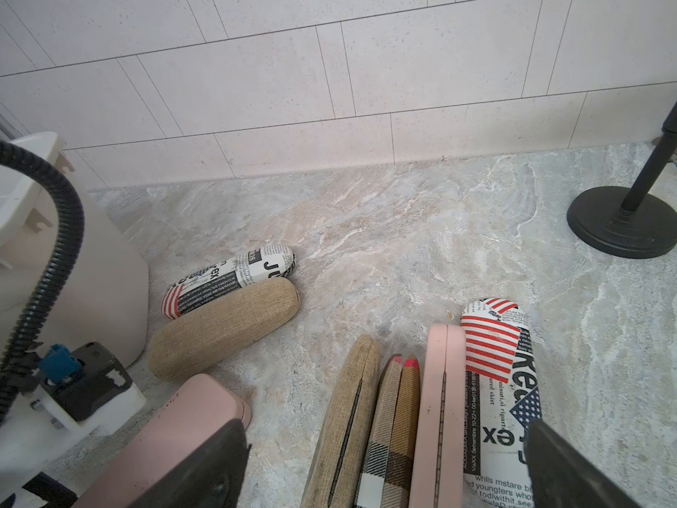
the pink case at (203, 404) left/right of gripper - left
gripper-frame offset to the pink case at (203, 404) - 6.4 inches left, 5.2 inches down, 4.6 inches forward
